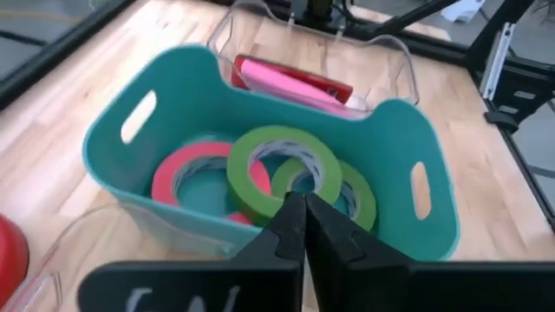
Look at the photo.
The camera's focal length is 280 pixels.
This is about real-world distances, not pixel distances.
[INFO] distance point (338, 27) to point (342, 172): 0.397 m
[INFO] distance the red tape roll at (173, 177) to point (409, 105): 0.248 m
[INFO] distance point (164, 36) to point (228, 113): 0.259 m
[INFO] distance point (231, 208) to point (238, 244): 0.099 m
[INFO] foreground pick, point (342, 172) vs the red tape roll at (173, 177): The red tape roll at (173, 177)
